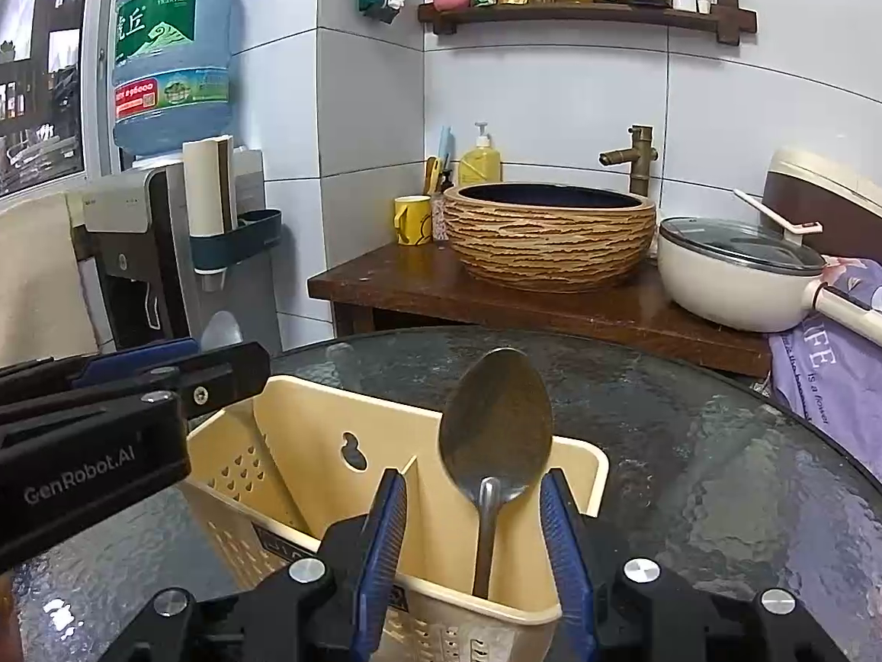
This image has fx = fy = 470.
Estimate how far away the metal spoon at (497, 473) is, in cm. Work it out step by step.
True size ≈ 3.7 cm
Endpoints: (438, 446), (532, 490)
Size in pixels = sqrt((532 - 438)^2 + (490 - 446)^2) = 104 px
Distance from the camera = focal length * true size / size in pixels = 470 * 3.7 / 104 = 16.7 cm
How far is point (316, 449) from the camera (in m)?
0.195
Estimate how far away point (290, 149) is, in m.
0.799
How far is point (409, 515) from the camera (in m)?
0.182
